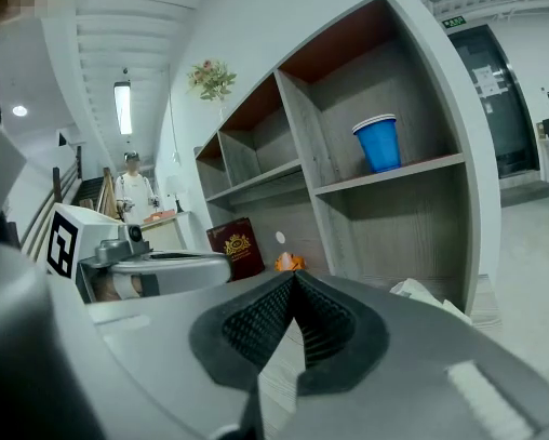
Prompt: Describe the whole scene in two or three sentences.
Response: Dark gripper fingers fill the lower part of the view, facing a built-in shelf unit with a blue cup on one shelf and a dark red booklet with a gold emblem lower down. On the left there's a black-and-white square marker on a piece of equipment, and a person in a white top and a cap stands near a staircase. A dark door is on the far right.

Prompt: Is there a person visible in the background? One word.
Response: Yes

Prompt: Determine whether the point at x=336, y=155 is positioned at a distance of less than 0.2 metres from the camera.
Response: no

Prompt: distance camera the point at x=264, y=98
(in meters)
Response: 0.375

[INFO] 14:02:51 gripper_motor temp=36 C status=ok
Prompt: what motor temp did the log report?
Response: 36 C

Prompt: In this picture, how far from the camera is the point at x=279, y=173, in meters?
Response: 0.385

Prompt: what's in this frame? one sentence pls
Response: A wrist-camera view past dark gripper fingers toward a grey wooden shelf unit holding a blue cup, with a person standing in the background.

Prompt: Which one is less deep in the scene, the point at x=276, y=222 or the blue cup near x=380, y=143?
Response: blue cup near x=380, y=143

